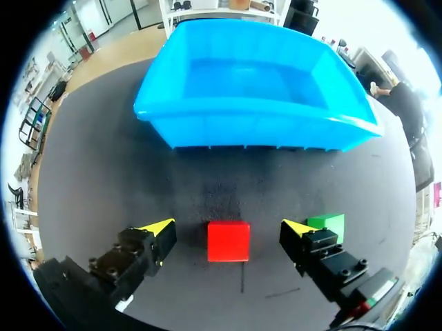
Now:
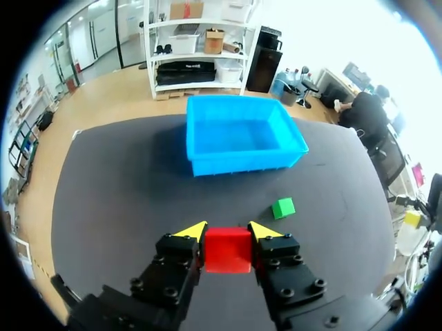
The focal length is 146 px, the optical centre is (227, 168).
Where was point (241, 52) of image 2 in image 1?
[272, 11]
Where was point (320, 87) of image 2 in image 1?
[356, 65]
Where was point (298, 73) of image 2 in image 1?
[334, 44]
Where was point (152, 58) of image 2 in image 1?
[170, 15]
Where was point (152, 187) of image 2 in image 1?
[111, 165]
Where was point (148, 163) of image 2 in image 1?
[113, 124]
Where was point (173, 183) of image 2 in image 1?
[138, 158]
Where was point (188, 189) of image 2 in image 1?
[157, 173]
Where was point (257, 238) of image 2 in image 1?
on the gripper
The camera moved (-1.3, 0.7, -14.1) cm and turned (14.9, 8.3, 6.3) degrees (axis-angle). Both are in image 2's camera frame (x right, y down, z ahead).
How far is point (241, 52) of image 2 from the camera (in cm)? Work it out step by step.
In image 1: (272, 11)
Lens distortion: too large to triangulate
Depth ≈ 124.9 cm
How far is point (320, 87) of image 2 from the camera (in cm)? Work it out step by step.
In image 1: (356, 65)
Lens distortion: too large to triangulate
Depth ≈ 191.7 cm
